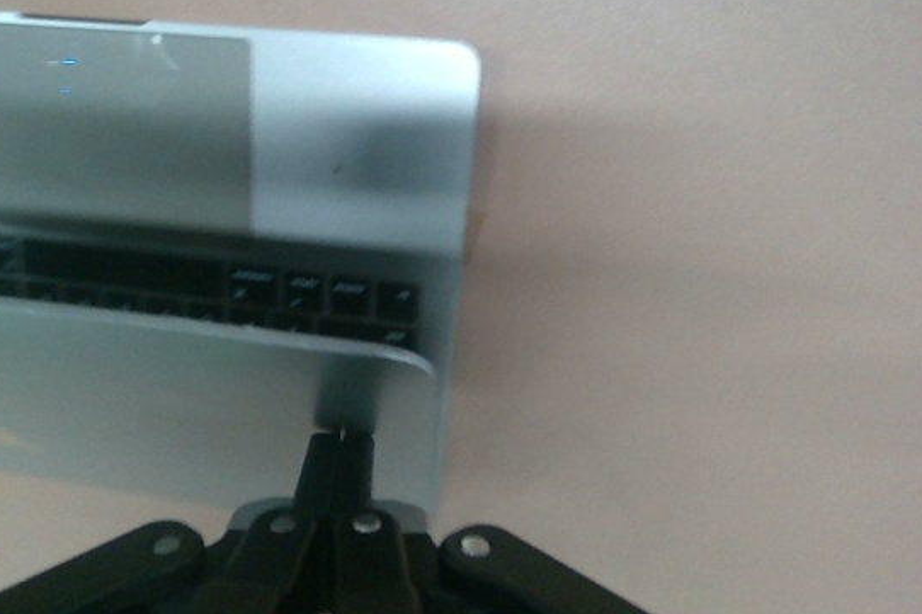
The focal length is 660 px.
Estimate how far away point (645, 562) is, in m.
0.286
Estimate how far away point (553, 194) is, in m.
0.247
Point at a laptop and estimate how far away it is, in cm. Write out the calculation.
Position in the image: (114, 225)
Edges: (130, 487), (161, 22)
Span in pixels = sqrt((161 - 130)^2 + (487 - 22)^2) = 466 px
Physical span: about 17.2 cm
Distance = focal length * physical span / span in pixels = 660 * 17.2 / 466 = 24.4 cm
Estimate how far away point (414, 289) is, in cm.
25.7
